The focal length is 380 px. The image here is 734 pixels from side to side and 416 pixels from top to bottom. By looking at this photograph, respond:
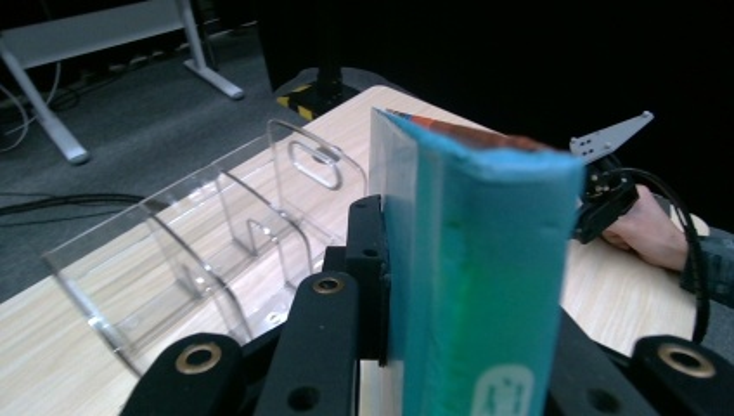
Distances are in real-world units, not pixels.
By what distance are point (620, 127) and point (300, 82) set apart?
1741 mm

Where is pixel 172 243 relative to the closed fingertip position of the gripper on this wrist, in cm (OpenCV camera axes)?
(-19.3, 2.6, 23.9)

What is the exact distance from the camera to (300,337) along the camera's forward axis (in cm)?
6.2

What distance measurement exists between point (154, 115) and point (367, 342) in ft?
6.692

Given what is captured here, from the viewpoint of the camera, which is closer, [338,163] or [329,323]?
[329,323]

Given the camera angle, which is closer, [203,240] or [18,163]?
[203,240]

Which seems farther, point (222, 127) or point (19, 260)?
point (222, 127)

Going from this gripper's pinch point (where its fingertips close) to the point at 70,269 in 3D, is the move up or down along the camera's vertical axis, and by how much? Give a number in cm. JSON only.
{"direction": "down", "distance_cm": 4.4}

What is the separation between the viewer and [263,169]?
45.1 centimetres

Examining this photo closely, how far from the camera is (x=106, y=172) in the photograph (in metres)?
1.499

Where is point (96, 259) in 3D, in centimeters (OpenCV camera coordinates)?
(-24.0, 4.5, 33.1)

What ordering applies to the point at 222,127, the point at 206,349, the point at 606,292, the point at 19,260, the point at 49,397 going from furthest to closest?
the point at 222,127 > the point at 19,260 > the point at 606,292 > the point at 49,397 > the point at 206,349

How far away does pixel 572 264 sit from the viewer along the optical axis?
48.5 cm

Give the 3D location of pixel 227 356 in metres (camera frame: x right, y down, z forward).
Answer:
(-0.022, 0.024, 0.060)

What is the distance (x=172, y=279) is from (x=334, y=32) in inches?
59.00

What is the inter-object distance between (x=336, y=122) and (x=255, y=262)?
32.2 cm

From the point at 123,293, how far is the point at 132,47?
7.275ft

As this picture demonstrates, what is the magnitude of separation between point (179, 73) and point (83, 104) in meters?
0.491

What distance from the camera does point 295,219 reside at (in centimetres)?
50.2

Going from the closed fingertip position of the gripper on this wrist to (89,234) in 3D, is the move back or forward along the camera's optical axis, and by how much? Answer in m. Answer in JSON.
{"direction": "forward", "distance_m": 0.205}

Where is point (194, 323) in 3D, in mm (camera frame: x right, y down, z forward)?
(-182, 121, 395)

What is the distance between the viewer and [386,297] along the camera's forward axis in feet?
0.269

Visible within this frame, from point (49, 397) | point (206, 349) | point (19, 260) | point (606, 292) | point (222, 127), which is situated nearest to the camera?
point (206, 349)

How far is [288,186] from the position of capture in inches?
18.40

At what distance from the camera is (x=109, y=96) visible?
1891 mm

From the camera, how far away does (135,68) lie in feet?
6.897

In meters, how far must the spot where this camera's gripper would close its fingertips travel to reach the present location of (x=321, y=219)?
0.351
